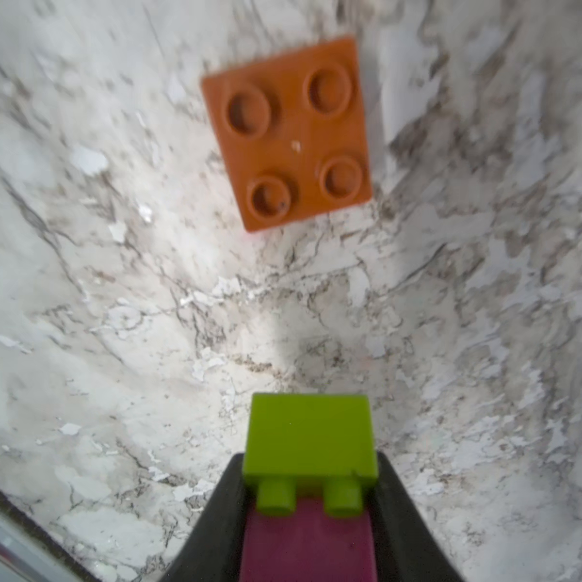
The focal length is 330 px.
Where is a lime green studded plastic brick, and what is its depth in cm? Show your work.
Pixel: (310, 435)
Endpoints: (245, 454), (376, 456)
Size in pixels = sqrt((376 - 245)**2 + (456 - 454)**2) = 131 px
Actual size ~ 3.2 cm
Depth = focal length * actual size / size in pixels = 330 * 3.2 / 131 = 8.1 cm
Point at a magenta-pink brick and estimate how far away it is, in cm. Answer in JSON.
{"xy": [308, 539], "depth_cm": 7.5}
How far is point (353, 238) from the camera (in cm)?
10.4
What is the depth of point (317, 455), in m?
0.078
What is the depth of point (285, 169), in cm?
7.1
